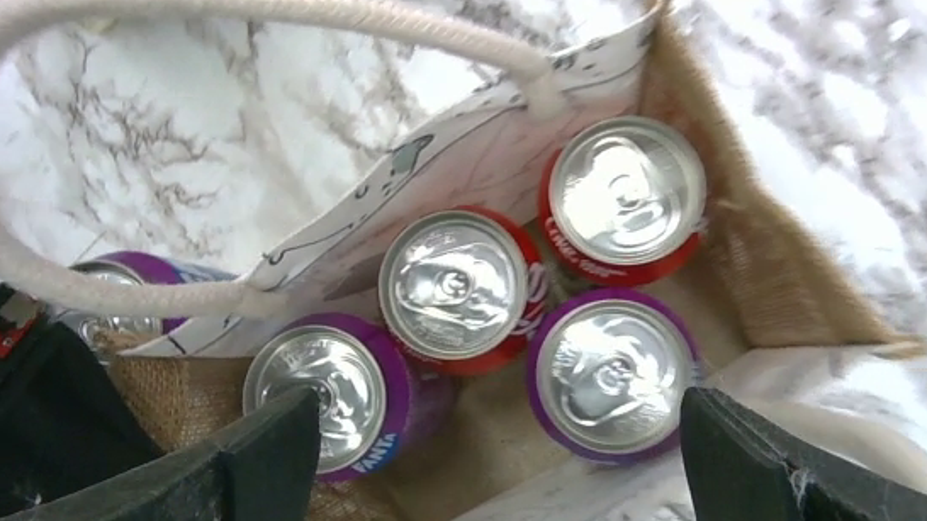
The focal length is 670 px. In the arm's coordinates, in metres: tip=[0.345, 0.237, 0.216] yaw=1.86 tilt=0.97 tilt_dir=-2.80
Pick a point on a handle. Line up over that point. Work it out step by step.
Handle: at (28, 4)
Going straight down, the gripper lands at: (530, 390)
Offset right in the picture ≈ -0.080 m
Offset up in the picture ≈ 0.072 m
Picture right, in the arm's axes = (cos(yaw), sin(yaw)) = (cos(1.86), sin(1.86)) = (-0.285, 0.958)
Picture up, in the arm's axes = (-sin(yaw), cos(yaw)) = (-0.958, -0.285)
Move = offset right * picture right + offset up * picture up = -0.080 * (-0.285, 0.958) + 0.072 * (-0.958, -0.285) = (-0.046, -0.097) m
New position = tip + move = (0.345, 0.237) + (-0.046, -0.097) = (0.299, 0.140) m
Distance to move = sqrt((-0.046)^2 + (-0.097)^2) = 0.107 m
Lined up already (within 0.02 m)? 0.107 >= 0.02, so no
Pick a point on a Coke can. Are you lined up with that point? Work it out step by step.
Coke can: at (462, 284)
Going straight down, the gripper lands at: (530, 390)
Offset right in the picture ≈ -0.023 m
Offset up in the picture ≈ 0.038 m
Picture right, in the arm's axes = (cos(yaw), sin(yaw)) = (cos(1.86), sin(1.86)) = (-0.285, 0.958)
Picture up, in the arm's axes = (-sin(yaw), cos(yaw)) = (-0.958, -0.285)
Move = offset right * picture right + offset up * picture up = -0.023 * (-0.285, 0.958) + 0.038 * (-0.958, -0.285) = (-0.030, -0.033) m
New position = tip + move = (0.345, 0.237) + (-0.030, -0.033) = (0.315, 0.204) m
Distance to move = sqrt((-0.030)^2 + (-0.033)^2) = 0.045 m
Lined up (within 0.02 m)? 0.045 >= 0.02, so no
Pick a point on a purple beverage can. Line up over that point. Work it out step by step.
Purple beverage can: at (117, 267)
Going straight down, the gripper lands at: (530, 390)
Offset right in the picture ≈ -0.159 m
Offset up in the picture ≈ 0.048 m
Picture right, in the arm's axes = (cos(yaw), sin(yaw)) = (cos(1.86), sin(1.86)) = (-0.285, 0.958)
Picture up, in the arm's axes = (-sin(yaw), cos(yaw)) = (-0.958, -0.285)
Move = offset right * picture right + offset up * picture up = -0.159 * (-0.285, 0.958) + 0.048 * (-0.958, -0.285) = (-0.001, -0.166) m
New position = tip + move = (0.345, 0.237) + (-0.001, -0.166) = (0.344, 0.071) m
Distance to move = sqrt((-0.001)^2 + (-0.166)^2) = 0.166 m
Lined up already (within 0.02 m)? 0.166 >= 0.02, so no
